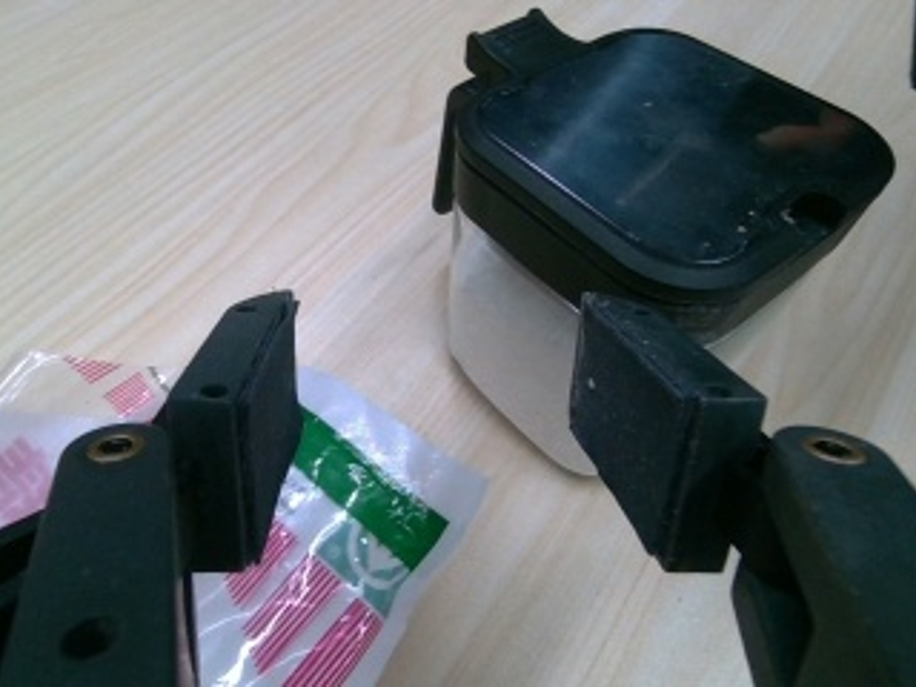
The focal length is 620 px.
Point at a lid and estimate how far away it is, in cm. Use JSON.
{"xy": [688, 170], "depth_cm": 12.9}
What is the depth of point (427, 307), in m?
0.22
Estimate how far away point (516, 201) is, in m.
0.13
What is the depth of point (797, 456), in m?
0.07
